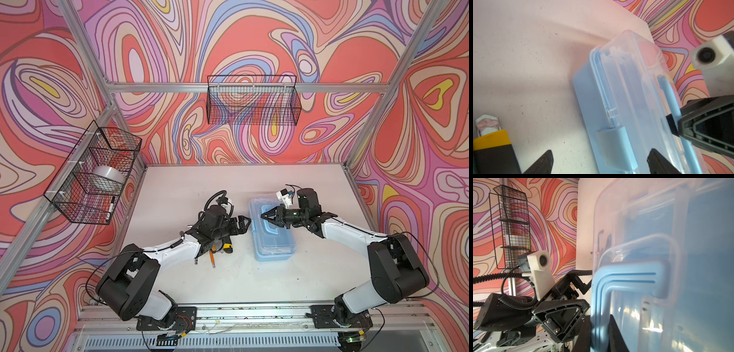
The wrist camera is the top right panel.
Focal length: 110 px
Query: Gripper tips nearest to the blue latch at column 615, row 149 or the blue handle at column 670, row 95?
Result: the blue latch
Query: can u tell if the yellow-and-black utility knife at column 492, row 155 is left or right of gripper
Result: left
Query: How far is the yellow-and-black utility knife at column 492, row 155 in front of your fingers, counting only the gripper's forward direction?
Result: approx. 1.8 centimetres
